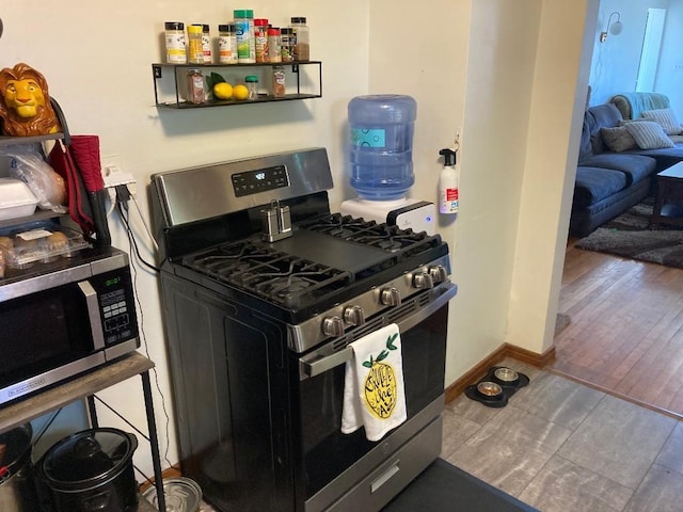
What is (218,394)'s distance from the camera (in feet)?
5.78

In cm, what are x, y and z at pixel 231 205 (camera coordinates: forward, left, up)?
(189, 36, 17)

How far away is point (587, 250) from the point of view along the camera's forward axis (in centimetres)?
450

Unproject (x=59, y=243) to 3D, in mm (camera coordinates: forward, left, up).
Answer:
(1422, 692, 30)

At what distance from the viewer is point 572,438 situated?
234 cm

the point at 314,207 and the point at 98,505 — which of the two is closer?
the point at 98,505

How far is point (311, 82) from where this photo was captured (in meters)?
2.18

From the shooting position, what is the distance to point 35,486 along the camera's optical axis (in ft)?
5.29

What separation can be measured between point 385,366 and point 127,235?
87cm

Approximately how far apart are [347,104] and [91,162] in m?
1.18

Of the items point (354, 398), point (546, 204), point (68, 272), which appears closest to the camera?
point (68, 272)

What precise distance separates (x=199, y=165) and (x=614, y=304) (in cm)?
276

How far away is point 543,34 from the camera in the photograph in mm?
2449

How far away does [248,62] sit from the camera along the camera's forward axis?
180 cm

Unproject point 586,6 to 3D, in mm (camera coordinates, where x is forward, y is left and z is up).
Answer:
(2314, -977, 994)

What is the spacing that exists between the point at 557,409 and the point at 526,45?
1.56 m

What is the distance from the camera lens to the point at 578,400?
102 inches

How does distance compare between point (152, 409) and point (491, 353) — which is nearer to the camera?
point (152, 409)

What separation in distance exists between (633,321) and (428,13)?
2217mm

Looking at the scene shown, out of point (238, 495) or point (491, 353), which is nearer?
point (238, 495)

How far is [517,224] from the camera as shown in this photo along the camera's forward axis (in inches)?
107

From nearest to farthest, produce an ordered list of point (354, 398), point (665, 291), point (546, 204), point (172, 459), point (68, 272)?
point (68, 272), point (354, 398), point (172, 459), point (546, 204), point (665, 291)

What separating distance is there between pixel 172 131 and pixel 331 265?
655mm
